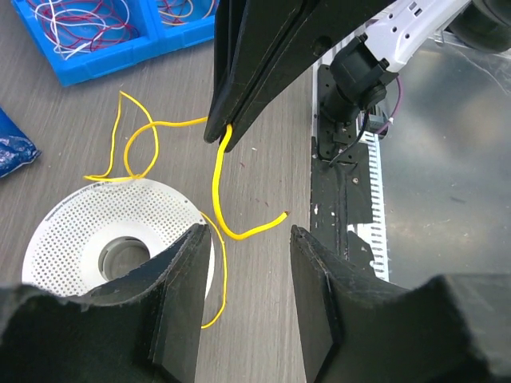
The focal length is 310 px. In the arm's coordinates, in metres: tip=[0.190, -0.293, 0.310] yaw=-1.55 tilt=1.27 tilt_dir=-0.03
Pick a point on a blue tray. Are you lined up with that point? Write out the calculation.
Blue tray: at (104, 64)
Spot straight below the gripper: (212, 289)
Error right in the picture ≈ -0.178 m
Error up in the picture ≈ 0.309 m
Picture right, in the arm's axes = (cos(yaw), sin(yaw)) = (cos(-1.55), sin(-1.55)) = (0.021, -1.000)
Picture up, in the arm's axes = (-sin(yaw), cos(yaw)) = (1.000, 0.021)
Move = error right * picture right + error up * picture up = -0.178 * (0.021, -1.000) + 0.309 * (1.000, 0.021) = (0.305, 0.184) m
Goal = tip + move = (0.190, -0.293) + (0.305, 0.184) = (0.495, -0.109) m
Length of the move = sqrt(0.305^2 + 0.184^2) = 0.356 m
Lined up (within 0.02 m)? 0.356 >= 0.02, so no
